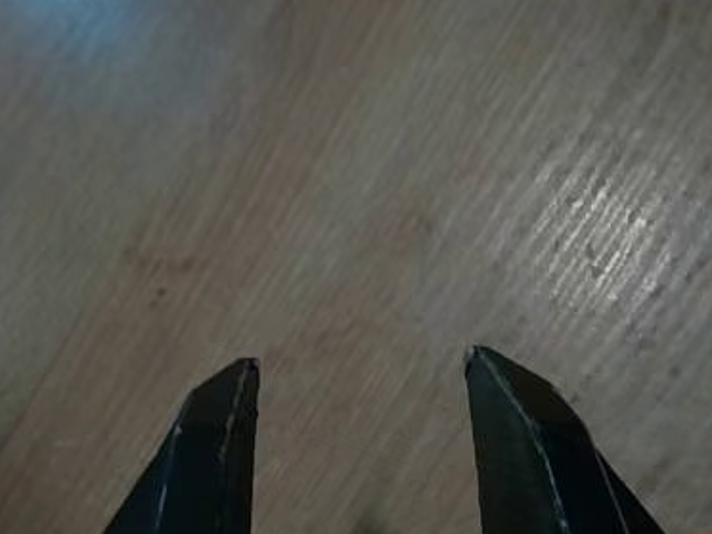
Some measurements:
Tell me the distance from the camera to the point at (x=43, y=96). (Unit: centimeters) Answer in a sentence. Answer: The distance from the camera to the point at (x=43, y=96) is 22.5 cm.
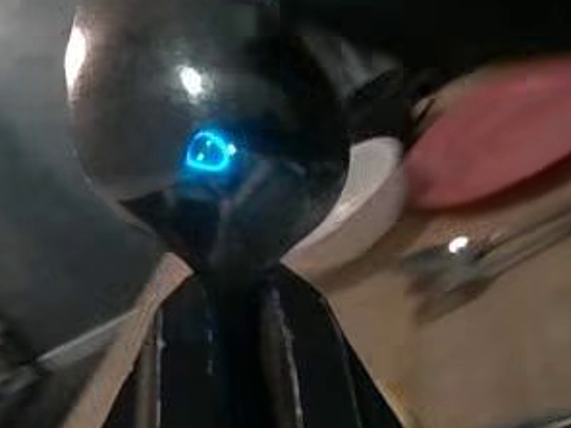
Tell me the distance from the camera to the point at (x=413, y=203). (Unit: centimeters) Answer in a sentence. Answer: The distance from the camera to the point at (x=413, y=203) is 62.0 cm.
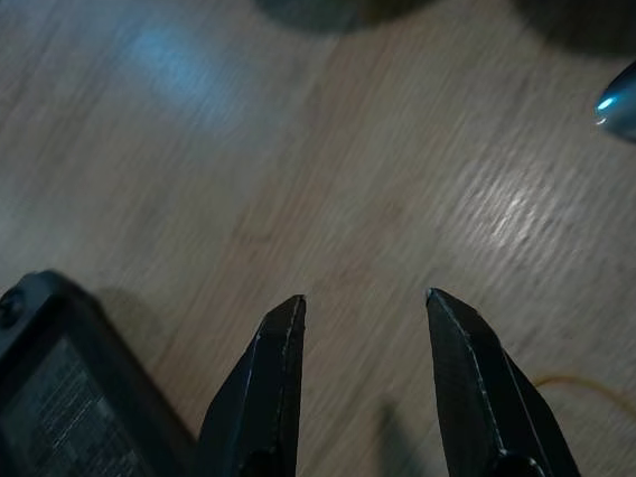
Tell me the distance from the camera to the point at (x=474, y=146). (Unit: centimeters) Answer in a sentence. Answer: The distance from the camera to the point at (x=474, y=146) is 16.5 cm.
